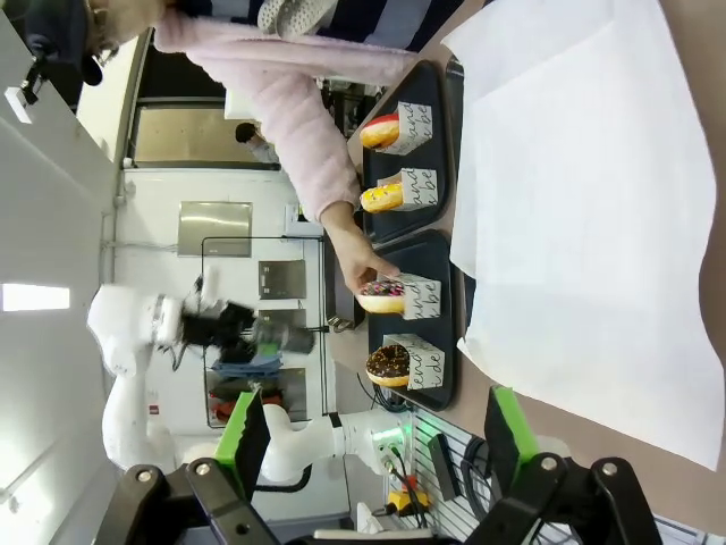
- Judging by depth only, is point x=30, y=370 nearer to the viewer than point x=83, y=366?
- yes
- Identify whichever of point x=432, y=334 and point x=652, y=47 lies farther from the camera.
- point x=432, y=334
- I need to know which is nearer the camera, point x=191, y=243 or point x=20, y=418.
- point x=20, y=418
